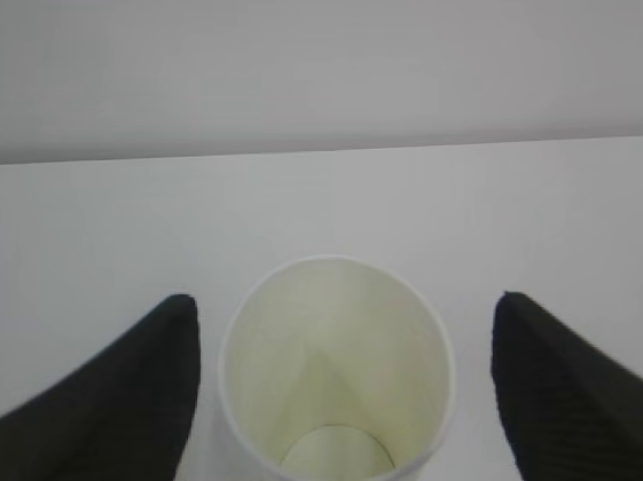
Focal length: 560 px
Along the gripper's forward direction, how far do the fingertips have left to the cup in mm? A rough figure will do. 117 millimeters or so.
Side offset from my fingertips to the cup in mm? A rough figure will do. It comes to 3 millimeters to the left.
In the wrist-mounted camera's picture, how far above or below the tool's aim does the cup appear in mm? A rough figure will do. You need 105 millimeters down.
